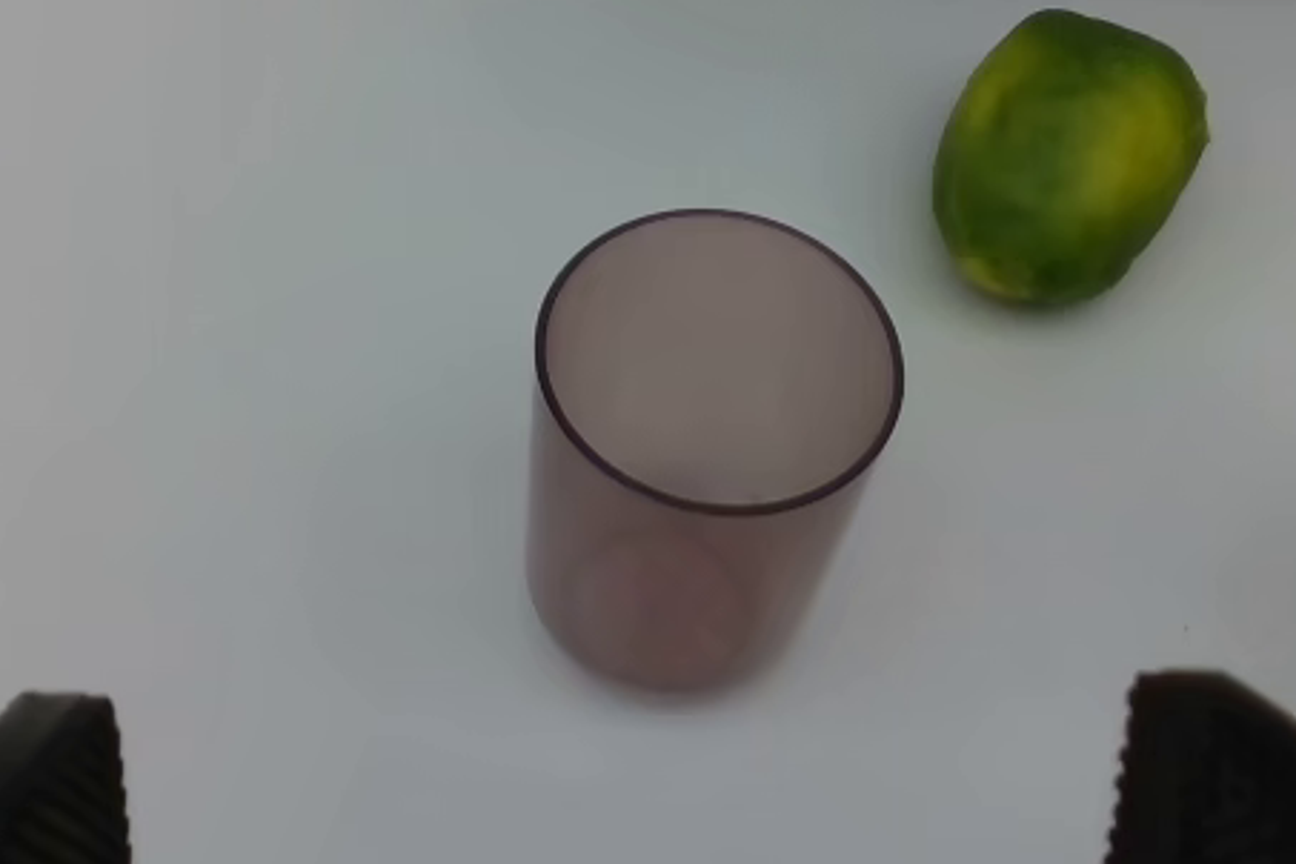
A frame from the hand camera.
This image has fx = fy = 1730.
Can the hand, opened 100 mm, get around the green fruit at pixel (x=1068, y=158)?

yes

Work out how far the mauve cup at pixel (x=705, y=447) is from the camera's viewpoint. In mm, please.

387 mm

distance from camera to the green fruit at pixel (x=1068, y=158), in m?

0.428 m

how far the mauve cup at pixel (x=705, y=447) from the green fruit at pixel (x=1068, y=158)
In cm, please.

12.2 cm

